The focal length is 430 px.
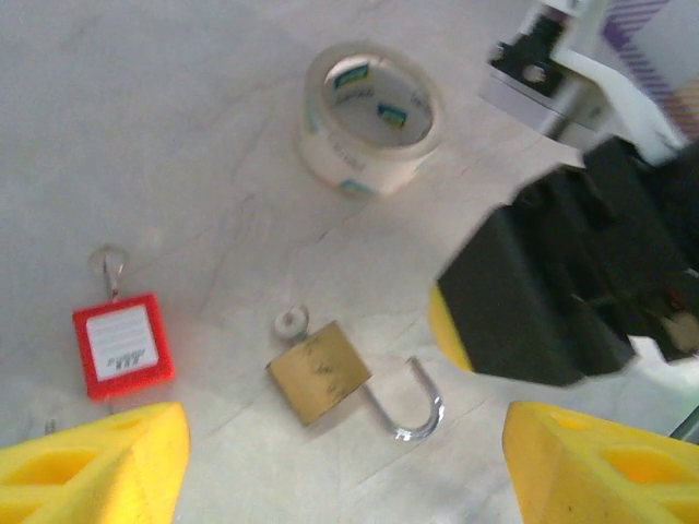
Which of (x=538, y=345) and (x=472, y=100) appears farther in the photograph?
(x=472, y=100)

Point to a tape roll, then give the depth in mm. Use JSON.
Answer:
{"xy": [371, 114], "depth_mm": 343}

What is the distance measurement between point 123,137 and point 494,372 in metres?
0.261

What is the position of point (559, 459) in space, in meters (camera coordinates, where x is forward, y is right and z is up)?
(0.072, 0.036, -0.033)

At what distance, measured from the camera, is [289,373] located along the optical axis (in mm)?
232

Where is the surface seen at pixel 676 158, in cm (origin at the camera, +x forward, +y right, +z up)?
(12.7, 10.0, 3.1)

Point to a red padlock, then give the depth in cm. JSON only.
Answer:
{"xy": [121, 344], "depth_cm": 20.9}

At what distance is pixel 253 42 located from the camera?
339 mm

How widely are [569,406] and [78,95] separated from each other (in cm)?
39.0

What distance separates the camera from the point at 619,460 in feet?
0.228

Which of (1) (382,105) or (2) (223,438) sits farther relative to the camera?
(1) (382,105)

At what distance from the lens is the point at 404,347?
0.274 meters

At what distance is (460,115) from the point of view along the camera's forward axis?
0.376 meters

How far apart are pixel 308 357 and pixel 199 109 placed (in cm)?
19.0

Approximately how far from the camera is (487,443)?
265mm

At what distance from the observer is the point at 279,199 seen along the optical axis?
29.0 centimetres

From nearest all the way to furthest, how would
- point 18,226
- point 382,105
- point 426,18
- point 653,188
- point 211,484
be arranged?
point 653,188, point 211,484, point 18,226, point 382,105, point 426,18

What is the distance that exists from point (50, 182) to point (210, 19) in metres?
0.182

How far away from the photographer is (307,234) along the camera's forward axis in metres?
0.286
